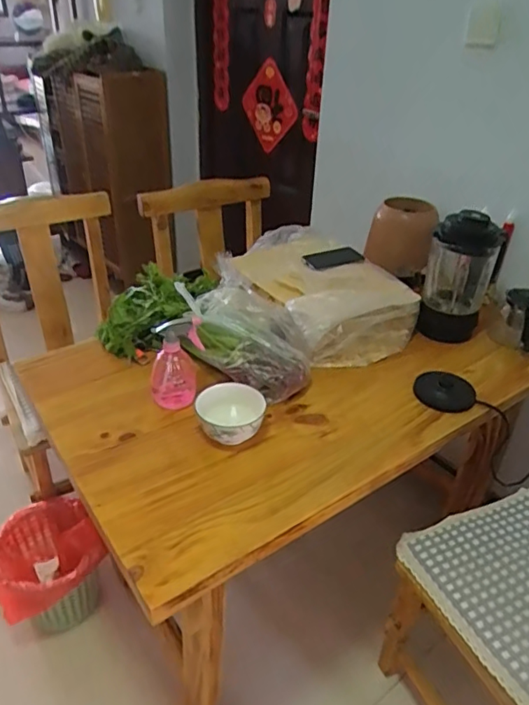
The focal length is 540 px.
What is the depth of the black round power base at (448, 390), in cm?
112.9
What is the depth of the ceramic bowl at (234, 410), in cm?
97.6
